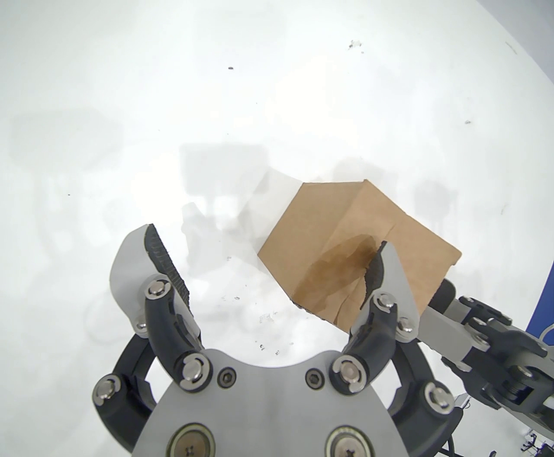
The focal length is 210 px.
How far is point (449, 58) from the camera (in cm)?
20.2
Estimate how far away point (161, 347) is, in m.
0.06
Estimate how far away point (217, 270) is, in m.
0.18
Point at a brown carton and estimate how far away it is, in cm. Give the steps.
Position in the image: (320, 248)
Endpoints: (316, 314), (393, 202)
Size in pixels = sqrt((393 - 316)^2 + (314 - 202)^2) = 136 px
Real size ≈ 7.8 cm
Depth = focal length * real size / size in pixels = 210 * 7.8 / 136 = 12.0 cm
